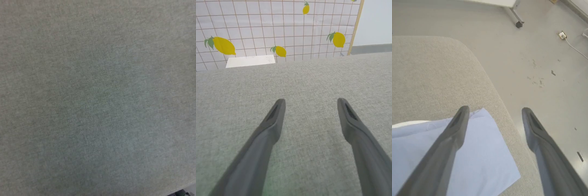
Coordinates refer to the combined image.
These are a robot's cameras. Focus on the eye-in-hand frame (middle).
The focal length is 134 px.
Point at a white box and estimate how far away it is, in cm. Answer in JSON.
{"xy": [251, 61], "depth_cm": 60.6}
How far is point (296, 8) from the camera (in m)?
0.56
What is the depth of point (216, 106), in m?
0.14
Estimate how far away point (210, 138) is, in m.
0.11
